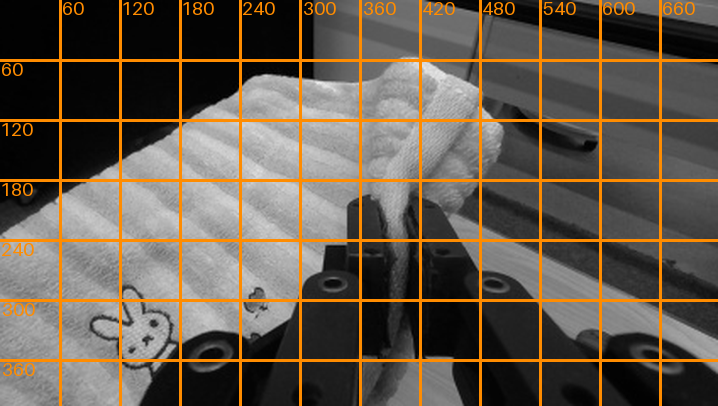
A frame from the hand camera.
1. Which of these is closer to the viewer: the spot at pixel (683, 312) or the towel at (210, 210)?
towel at (210, 210)
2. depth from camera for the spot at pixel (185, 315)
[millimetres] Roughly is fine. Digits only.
112
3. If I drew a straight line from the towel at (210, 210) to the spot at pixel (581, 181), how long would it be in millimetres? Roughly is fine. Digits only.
1659
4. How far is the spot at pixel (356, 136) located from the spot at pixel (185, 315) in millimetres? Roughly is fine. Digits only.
103
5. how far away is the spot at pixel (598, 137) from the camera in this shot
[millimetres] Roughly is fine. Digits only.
1618
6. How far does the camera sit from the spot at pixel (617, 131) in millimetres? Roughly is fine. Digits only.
1150
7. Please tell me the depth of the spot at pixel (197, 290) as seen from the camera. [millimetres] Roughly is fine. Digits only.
120
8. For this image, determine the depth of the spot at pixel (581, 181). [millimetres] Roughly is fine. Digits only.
1493
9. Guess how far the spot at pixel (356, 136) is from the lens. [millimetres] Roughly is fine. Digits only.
172
